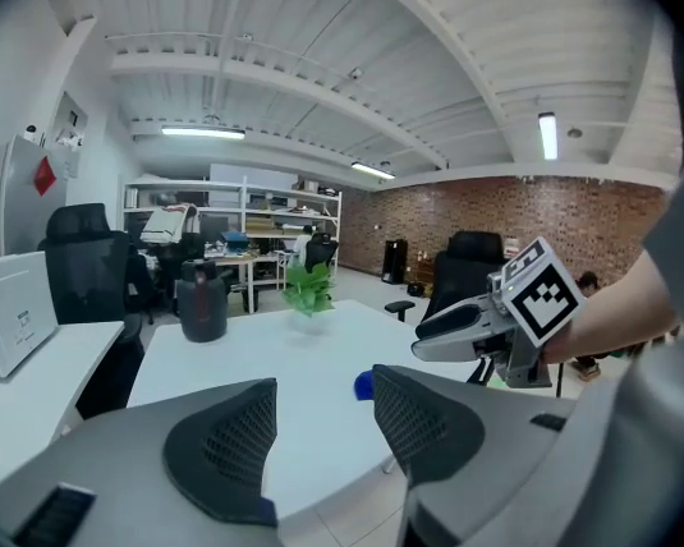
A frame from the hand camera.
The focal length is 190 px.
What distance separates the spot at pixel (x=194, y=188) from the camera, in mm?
2485

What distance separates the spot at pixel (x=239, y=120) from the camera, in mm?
2325

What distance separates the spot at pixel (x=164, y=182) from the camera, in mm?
1995

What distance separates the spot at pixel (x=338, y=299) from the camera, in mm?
3189

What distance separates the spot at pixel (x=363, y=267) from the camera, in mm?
5812

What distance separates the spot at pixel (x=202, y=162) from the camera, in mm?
2896

